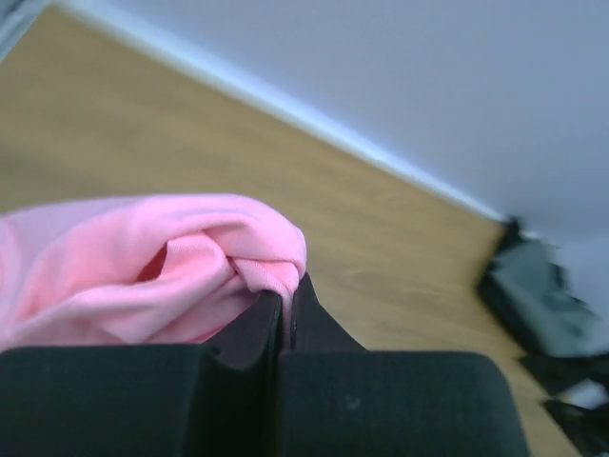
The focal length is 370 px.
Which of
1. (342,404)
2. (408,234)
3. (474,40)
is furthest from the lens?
(408,234)

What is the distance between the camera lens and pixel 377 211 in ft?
2.351

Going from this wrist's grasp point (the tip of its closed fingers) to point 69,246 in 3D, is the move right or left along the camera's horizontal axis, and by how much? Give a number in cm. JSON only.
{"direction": "left", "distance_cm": 8.1}

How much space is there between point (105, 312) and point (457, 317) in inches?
27.79

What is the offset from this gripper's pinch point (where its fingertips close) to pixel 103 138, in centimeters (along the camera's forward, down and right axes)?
(36.4, -15.0, -27.6)

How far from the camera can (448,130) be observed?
2.174 ft

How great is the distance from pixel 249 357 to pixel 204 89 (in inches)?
24.96

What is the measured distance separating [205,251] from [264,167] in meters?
0.511

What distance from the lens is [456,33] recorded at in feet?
1.655

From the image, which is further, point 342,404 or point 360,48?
point 360,48

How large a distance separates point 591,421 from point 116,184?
2.090 ft

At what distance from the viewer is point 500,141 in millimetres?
668

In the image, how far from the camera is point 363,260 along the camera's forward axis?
0.657 metres

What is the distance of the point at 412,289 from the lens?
687mm

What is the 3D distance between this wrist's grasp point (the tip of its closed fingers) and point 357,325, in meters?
0.478

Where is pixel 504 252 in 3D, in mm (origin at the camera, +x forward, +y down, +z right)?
(796, 42, 425)

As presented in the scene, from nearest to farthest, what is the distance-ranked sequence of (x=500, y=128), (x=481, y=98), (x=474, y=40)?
(x=474, y=40) → (x=481, y=98) → (x=500, y=128)

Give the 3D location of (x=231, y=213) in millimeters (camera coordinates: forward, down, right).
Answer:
(130, -7, -26)

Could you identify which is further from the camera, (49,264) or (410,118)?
(410,118)

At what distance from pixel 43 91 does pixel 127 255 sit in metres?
0.505

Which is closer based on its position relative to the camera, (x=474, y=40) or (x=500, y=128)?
(x=474, y=40)

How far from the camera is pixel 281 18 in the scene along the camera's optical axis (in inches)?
20.32

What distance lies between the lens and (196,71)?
24.09 inches

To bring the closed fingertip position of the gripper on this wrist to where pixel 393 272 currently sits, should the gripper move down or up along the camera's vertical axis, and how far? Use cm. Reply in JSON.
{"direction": "down", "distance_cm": 5.4}

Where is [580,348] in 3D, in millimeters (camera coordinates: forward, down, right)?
(791, 249, 589)

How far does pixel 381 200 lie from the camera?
732mm

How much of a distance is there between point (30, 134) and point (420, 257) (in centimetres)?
65.1
